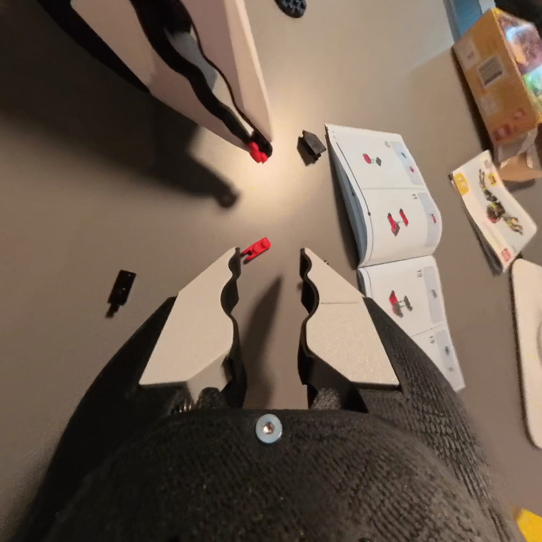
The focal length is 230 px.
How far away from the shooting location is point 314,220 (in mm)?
187

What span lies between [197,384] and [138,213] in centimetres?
11.5

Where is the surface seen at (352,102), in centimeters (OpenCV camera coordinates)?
(8.1, -16.7, 22.5)

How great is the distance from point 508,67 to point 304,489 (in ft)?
1.551

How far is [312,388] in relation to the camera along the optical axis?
0.534 ft

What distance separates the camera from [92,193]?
129 mm

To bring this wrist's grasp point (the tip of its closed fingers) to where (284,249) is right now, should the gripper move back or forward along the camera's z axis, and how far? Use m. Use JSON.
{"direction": "forward", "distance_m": 0.020}

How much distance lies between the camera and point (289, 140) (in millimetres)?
188

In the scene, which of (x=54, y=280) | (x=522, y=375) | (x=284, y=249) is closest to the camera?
(x=54, y=280)

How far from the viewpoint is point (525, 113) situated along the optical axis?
0.915ft

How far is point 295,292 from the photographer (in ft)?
0.562

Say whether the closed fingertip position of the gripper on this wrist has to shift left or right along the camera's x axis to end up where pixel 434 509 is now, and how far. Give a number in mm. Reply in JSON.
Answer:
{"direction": "right", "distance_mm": 29}

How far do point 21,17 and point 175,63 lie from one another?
9.7cm

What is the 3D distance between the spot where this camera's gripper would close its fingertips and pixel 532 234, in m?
0.385

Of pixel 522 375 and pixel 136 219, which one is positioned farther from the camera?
pixel 522 375

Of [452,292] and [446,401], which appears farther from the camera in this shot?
[452,292]

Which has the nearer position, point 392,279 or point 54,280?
point 54,280

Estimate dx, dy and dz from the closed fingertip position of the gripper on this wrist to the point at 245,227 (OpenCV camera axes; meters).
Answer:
(-0.018, -0.018, 0.009)

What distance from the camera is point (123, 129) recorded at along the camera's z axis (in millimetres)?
140

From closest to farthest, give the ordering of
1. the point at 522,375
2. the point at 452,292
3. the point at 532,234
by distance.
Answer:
the point at 452,292, the point at 522,375, the point at 532,234

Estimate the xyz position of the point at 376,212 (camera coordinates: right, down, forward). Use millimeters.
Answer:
(88, -48, 189)

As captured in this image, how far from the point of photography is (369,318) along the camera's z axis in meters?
0.083

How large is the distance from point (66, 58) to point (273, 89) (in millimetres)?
136

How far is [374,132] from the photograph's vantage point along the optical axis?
22.9cm

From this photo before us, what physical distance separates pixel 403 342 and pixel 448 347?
0.210m

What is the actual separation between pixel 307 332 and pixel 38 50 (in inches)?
8.23

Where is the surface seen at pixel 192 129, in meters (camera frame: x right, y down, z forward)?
(-0.054, -0.097, 0.157)
